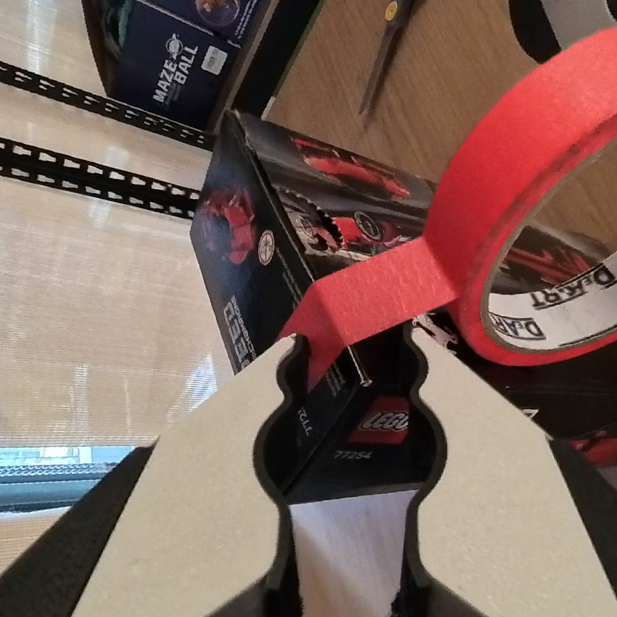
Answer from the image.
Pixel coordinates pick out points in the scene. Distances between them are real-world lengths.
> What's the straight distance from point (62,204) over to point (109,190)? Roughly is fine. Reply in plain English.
I'd say 8 cm.
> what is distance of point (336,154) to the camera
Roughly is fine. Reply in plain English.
Depth: 24 cm.
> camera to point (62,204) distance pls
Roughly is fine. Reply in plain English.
81 cm from the camera.
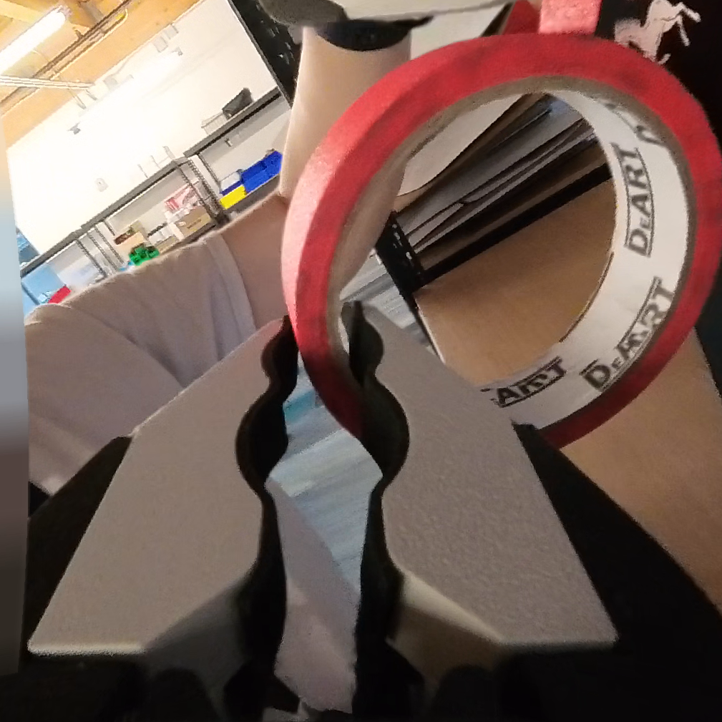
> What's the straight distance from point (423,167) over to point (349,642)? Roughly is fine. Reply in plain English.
I'd say 60 cm.
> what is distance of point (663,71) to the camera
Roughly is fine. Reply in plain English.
Depth: 11 cm.
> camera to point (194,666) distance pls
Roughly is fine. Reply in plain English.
7 cm from the camera.
